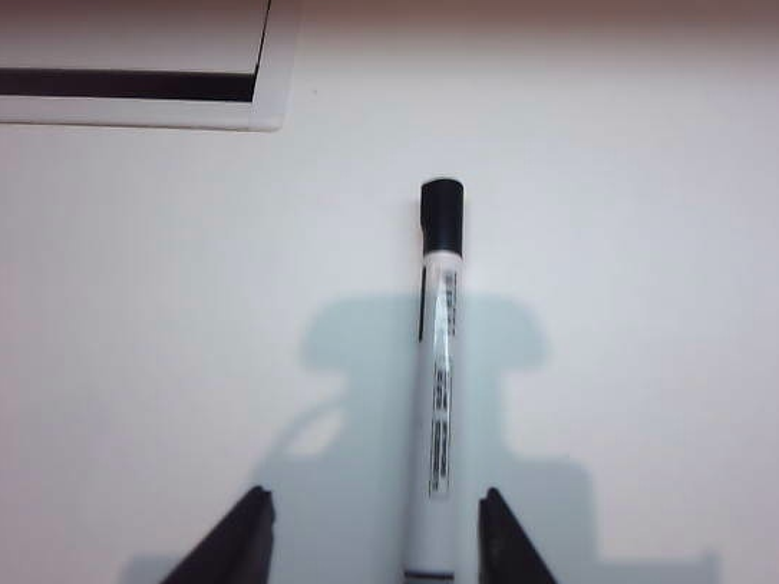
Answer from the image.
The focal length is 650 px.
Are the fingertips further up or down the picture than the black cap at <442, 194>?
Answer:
In the picture, the fingertips appear further down.
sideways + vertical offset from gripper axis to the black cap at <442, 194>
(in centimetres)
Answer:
It's 0.6cm right and 2.8cm down.
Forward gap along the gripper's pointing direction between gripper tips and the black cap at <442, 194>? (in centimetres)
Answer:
Around 16.6cm to go.
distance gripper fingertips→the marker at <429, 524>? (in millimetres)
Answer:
Roughly 123mm.
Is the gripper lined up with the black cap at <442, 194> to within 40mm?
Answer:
Yes
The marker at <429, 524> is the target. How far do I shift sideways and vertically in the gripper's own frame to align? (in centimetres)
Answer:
Move the gripper 0.4cm right and 10.0cm down.
